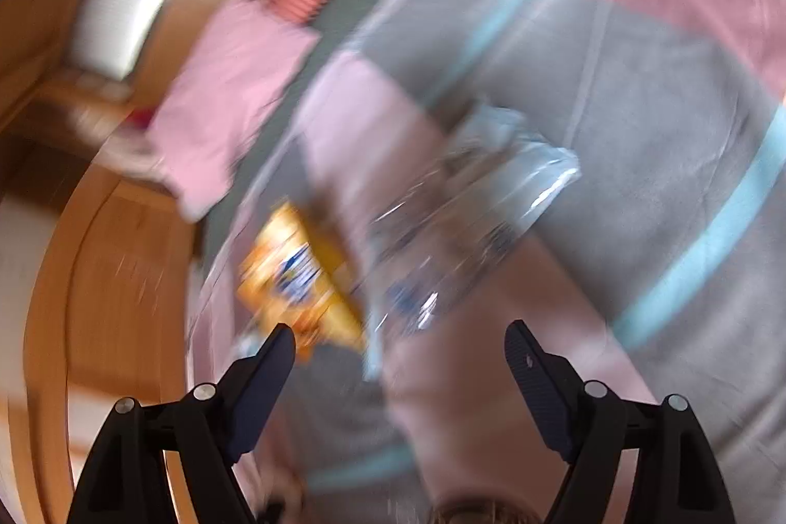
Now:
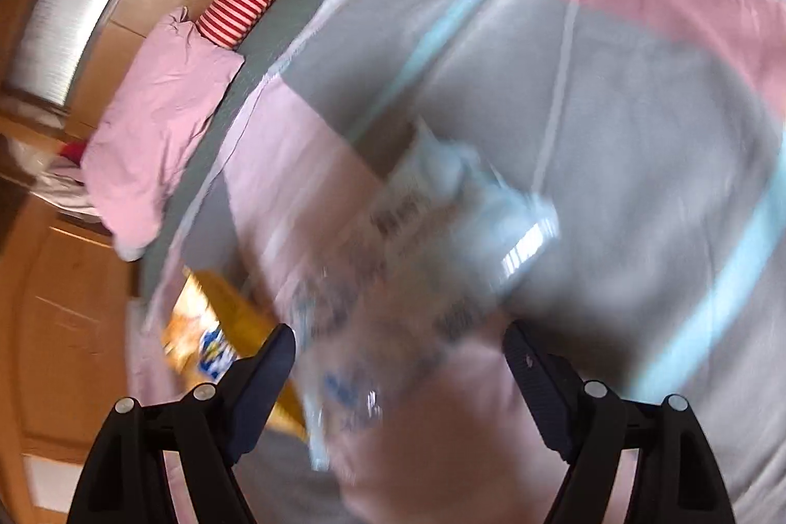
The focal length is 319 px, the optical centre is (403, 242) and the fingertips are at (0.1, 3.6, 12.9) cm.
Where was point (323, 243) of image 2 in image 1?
[397, 188]
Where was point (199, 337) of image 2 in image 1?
[278, 263]
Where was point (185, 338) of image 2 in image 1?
[263, 265]
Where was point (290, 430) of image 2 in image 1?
[350, 341]
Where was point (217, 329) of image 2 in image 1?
[297, 254]
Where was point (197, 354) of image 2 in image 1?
[273, 279]
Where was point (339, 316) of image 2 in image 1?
[408, 239]
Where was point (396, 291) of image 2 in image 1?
[454, 219]
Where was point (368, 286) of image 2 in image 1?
[432, 216]
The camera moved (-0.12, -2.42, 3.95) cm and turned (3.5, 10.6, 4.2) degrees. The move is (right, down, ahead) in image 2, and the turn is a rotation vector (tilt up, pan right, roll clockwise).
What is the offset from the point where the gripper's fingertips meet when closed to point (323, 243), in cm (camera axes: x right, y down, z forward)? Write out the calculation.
Same point in image 1: (397, 188)
Lens distortion: small
Without the rotation = (397, 188) rotated by (-3.5, -10.6, -4.2) degrees = (334, 210)
Parallax in y = 210 − 243 = -33 px
Pixels from centre = 210 − 242 = -32 px
Depth = (focal length × move down − pixels from centre × move ahead) ÷ parallax = (319 × (-2.42) − (-32) × 3.95) ÷ (-33) = (-771.98 − (-126.4)) ÷ (-33) = -645.58 ÷ (-33) = 19.6 cm
Right of the camera = (x − centre x) × depth ÷ focal length = (323 − 403) × 19.6 ÷ 319 = -4.9 cm
Down from the camera = (y − centre y) × depth ÷ focal length = (243 − 242) × 19.6 ÷ 319 = 0.1 cm
Offset = (right, down, depth) − fingertips = (-4.9, 0.1, 19.6) − (0.1, 3.6, 12.9) = (-5.0, -3.5, 6.7) cm
Between the fingers? no
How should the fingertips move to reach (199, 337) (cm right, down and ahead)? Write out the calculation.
Same point in image 1: (278, 263)
Lens distortion: too large to triangulate
Estimated depth ≈ 15.7 cm
Right of the camera ≈ -12.3 cm
Down from the camera ≈ 5.8 cm
Offset = (right, down, depth) − fingertips = (-12.3, 5.8, 15.7) − (0.1, 3.6, 12.9) = (-12.4, 2.2, 2.8) cm
Between the fingers? no
